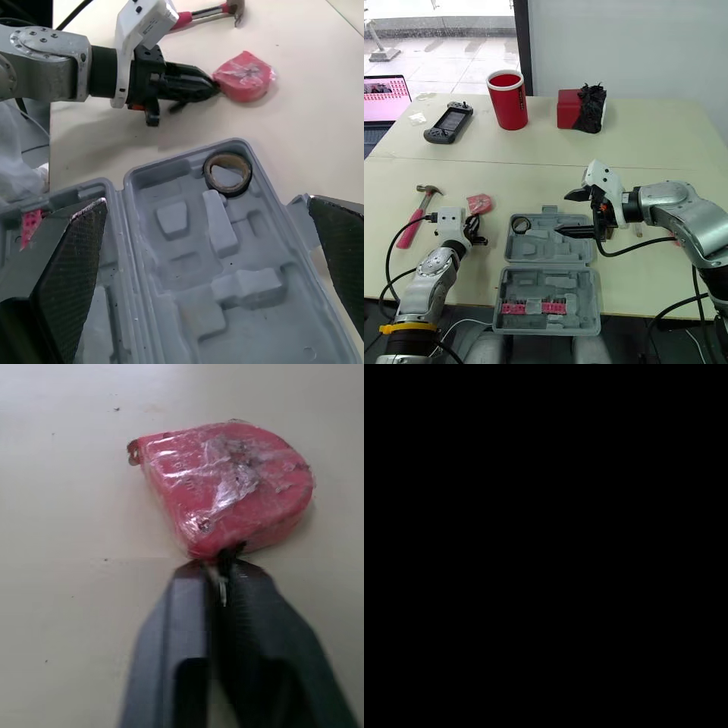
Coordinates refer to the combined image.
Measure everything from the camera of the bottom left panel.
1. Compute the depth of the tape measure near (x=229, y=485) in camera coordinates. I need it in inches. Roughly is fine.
4 in
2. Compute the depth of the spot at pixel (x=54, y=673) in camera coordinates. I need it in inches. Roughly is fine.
3 in
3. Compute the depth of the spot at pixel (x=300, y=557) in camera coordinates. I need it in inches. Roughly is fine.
4 in
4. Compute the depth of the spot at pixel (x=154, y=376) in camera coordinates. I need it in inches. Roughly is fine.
7 in
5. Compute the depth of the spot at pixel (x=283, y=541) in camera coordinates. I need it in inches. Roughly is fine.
4 in
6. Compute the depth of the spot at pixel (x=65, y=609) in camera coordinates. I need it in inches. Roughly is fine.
3 in
